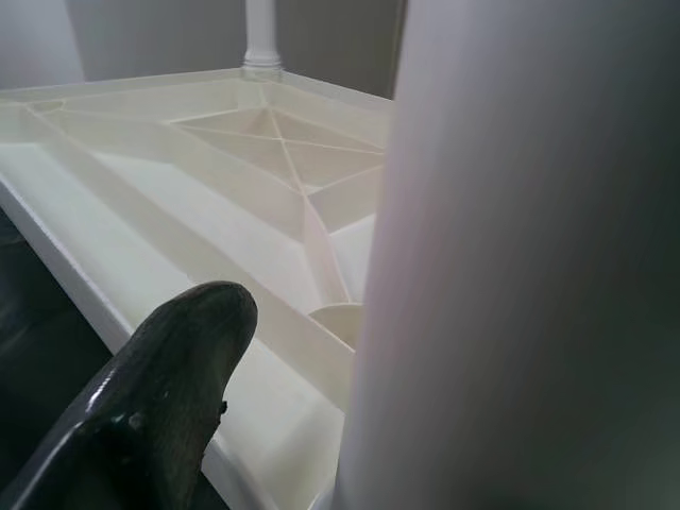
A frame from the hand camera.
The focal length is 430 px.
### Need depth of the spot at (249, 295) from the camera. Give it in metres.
Relative to the camera, the spot at (249, 295) sits at a depth of 0.096 metres.

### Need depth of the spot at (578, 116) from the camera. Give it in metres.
Relative to the camera, the spot at (578, 116) sits at a depth of 0.052 metres.

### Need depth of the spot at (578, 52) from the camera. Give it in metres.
Relative to the camera, the spot at (578, 52) sits at a depth of 0.052 metres.

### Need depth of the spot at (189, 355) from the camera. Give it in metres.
Relative to the camera, the spot at (189, 355) sits at a depth of 0.070 metres.

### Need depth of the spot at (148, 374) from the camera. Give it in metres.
Relative to the camera, the spot at (148, 374) sits at a depth of 0.062 metres.

